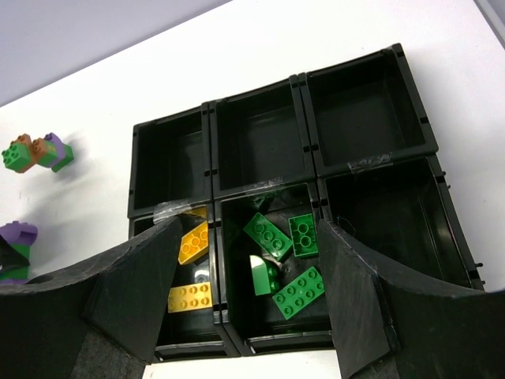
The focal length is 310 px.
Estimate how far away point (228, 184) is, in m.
0.384
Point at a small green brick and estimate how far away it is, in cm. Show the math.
Position in the image: (263, 270)
Endpoints: (263, 259), (267, 294)
Apparent span = √((267 - 263)² + (294 - 259)²) = 35 px
True span ≈ 3.9 cm
Depth = focal length × true span / apparent span = 310 × 3.9 / 35 = 34.5 cm
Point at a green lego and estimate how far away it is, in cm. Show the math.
Position in the image: (305, 288)
Endpoints: (292, 282), (308, 303)
Apparent span = √((308 - 292)² + (303 - 282)²) = 26 px
True span ≈ 3.0 cm
Depth = focal length × true span / apparent span = 310 × 3.0 / 26 = 35.8 cm
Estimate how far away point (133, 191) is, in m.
0.398
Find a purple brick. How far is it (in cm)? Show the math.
Position in the image: (20, 233)
Endpoints: (17, 243), (19, 223)
Apparent span = √((19 - 17)² + (243 - 223)²) = 20 px
True span ≈ 3.4 cm
Depth = focal length × true span / apparent span = 310 × 3.4 / 20 = 52.7 cm
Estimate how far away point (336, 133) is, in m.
0.418
